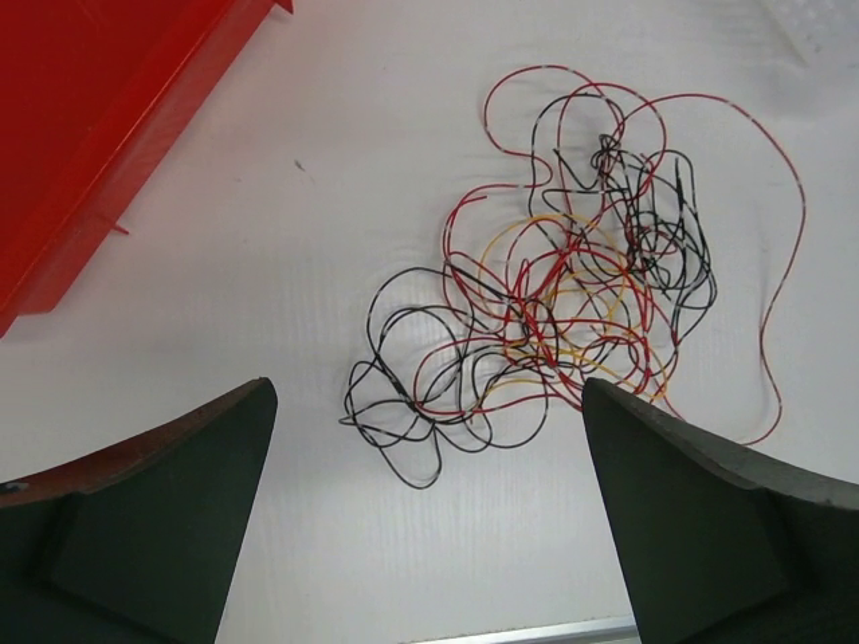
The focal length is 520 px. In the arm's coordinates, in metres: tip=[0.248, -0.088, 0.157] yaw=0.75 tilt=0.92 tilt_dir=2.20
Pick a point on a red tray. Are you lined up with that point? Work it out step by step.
Red tray: pixel (105, 77)
Where the gripper would land if lowered vertically: (373, 376)
Gap right in the picture ~ -0.137 m
Gap up in the picture ~ 0.155 m
Picture right, in the arm's axes = (cos(yaw), sin(yaw)) = (cos(0.75), sin(0.75)) = (0.732, 0.682)
Picture up, in the arm's axes = (-sin(yaw), cos(yaw)) = (-0.682, 0.732)
Move = gap right * picture right + gap up * picture up = -0.137 * (0.732, 0.682) + 0.155 * (-0.682, 0.732) = (-0.206, 0.020) m
Target = tip + move = (0.248, -0.088) + (-0.206, 0.020) = (0.042, -0.068) m
Distance to move = sqrt((-0.206)**2 + 0.020**2) = 0.207 m
Lined up (within 0.02 m)? 0.207 >= 0.02, so no
